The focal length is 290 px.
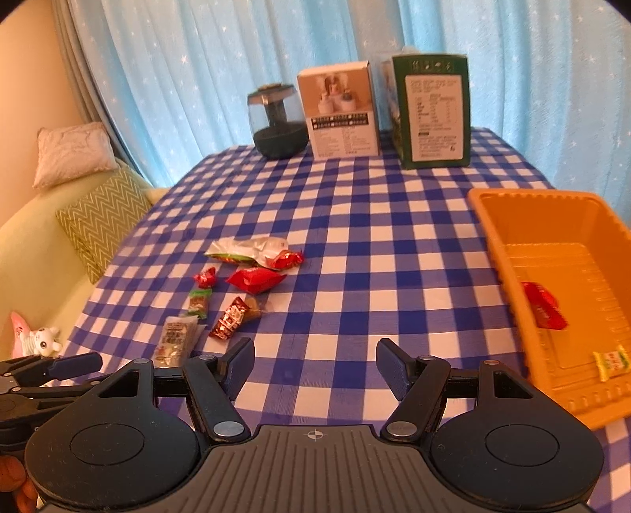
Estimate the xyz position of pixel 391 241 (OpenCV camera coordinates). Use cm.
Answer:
(9.4, -3.9, 35.1)

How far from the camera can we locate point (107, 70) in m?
0.853

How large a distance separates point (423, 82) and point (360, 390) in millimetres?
433

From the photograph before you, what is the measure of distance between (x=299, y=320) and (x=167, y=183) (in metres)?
1.298

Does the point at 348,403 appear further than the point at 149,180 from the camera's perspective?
No

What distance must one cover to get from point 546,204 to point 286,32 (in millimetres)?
782

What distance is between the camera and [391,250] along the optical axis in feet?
1.119

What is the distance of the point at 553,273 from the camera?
25.8 centimetres

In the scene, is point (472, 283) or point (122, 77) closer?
point (472, 283)

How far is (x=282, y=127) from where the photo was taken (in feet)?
1.951

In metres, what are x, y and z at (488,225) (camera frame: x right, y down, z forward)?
(0.166, -0.045, 0.245)

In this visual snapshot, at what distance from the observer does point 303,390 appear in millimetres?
238

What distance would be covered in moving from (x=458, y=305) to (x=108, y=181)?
1.366 m

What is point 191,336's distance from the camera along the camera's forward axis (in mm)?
288

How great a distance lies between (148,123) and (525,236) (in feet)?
4.654

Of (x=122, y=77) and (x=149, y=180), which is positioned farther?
(x=149, y=180)

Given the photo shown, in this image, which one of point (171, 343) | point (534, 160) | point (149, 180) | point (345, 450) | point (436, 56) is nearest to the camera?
point (345, 450)

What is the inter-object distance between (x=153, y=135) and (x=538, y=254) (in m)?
1.443

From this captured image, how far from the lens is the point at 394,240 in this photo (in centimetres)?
35.2

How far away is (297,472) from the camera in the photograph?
0.045 metres

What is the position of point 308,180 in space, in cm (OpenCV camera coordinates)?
(-1.1, -16.6, 51.2)

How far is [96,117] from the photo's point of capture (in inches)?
42.52

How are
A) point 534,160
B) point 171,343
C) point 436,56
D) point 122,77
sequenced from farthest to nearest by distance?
point 122,77, point 534,160, point 436,56, point 171,343
